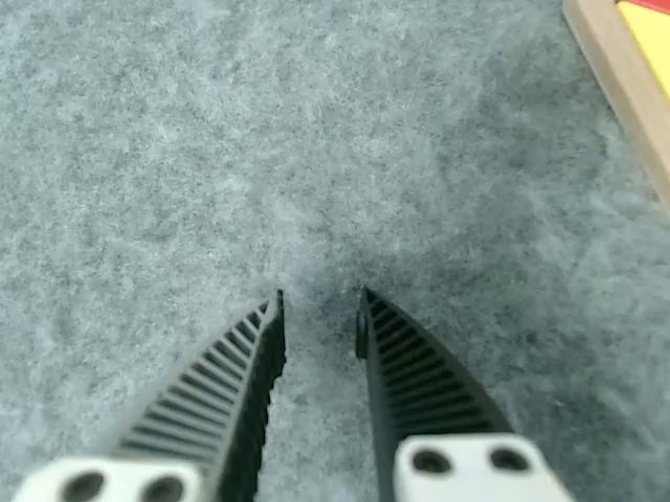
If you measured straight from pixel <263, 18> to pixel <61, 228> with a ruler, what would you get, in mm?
96
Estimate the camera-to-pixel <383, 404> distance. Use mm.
86
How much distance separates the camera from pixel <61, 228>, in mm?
157
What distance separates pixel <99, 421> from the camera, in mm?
144
